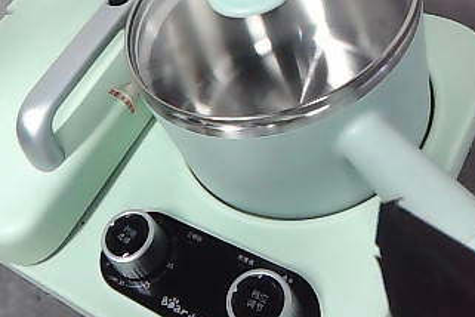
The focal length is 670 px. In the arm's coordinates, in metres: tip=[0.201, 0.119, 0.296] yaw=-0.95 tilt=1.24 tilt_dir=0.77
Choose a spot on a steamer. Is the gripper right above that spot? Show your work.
Steamer: pixel (302, 160)
Going straight down, the gripper lands: below the image
Gap right in the image ≈ 0.004 m
Gap up in the image ≈ 0.137 m
Image right, in the arm's axes = (cos(yaw), sin(yaw)) = (cos(-0.95), sin(-0.95)) = (0.582, -0.813)
Image up, in the arm's axes = (-sin(yaw), cos(yaw)) = (0.813, 0.582)
Move = gap right × image right + gap up × image up = 0.004 × (0.582, -0.813) + 0.137 × (0.813, 0.582) = (0.114, 0.076) m
New position = tip + move = (0.201, 0.119) + (0.114, 0.076) = (0.315, 0.195) m
Length of the move = √(0.114² + 0.076²) = 0.137 m
Lined up (within 0.02 m)? 0.137 ≥ 0.02, so no
